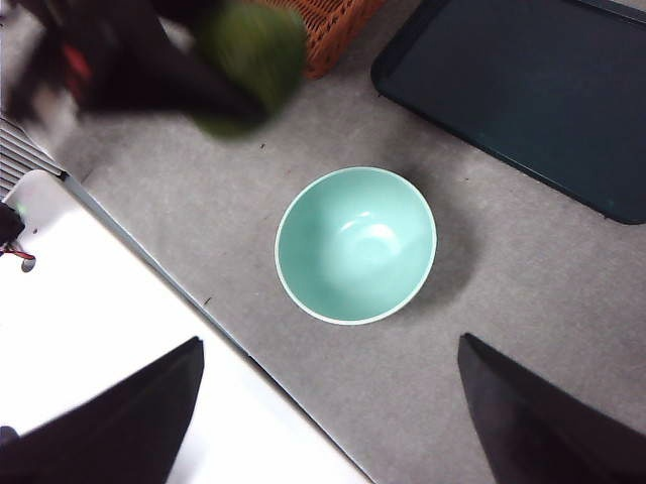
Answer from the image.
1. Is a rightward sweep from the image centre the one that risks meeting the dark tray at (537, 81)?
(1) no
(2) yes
(2)
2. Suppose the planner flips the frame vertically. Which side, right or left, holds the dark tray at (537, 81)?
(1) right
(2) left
(1)
